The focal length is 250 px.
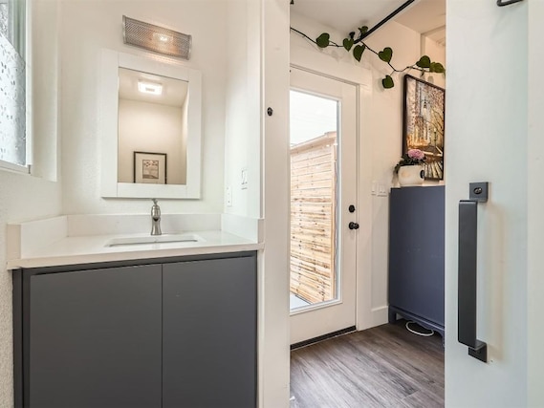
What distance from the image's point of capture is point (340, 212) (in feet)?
6.69

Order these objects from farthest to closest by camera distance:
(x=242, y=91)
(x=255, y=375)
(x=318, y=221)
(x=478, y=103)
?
(x=318, y=221) → (x=242, y=91) → (x=255, y=375) → (x=478, y=103)

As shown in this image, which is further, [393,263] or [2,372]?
[393,263]

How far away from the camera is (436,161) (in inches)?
99.2

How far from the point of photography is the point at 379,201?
224 centimetres

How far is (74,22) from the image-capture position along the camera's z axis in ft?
4.41

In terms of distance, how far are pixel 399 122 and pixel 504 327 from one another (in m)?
2.21

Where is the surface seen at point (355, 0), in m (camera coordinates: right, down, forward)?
(0.56, -1.39, 1.76)

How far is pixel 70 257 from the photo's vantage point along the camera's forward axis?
869mm

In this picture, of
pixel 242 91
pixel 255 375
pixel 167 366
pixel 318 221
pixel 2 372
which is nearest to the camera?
pixel 2 372

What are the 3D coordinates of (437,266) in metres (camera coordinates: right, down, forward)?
(1.21, 0.46, 1.92)

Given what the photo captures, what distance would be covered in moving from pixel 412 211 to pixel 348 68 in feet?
4.11

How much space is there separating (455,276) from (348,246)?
1.54 meters

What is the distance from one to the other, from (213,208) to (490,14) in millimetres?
1505

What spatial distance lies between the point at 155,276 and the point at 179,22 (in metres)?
1.60

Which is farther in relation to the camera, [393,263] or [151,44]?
[393,263]

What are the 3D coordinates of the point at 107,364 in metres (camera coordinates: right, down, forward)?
(-0.62, 0.60, 0.92)

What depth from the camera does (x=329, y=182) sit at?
79.4 inches

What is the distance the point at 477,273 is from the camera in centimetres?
51

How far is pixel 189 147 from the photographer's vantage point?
162 centimetres

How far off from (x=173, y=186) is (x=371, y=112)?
1.70m

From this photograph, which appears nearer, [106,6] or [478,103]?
[478,103]

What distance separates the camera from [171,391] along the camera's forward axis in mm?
1012
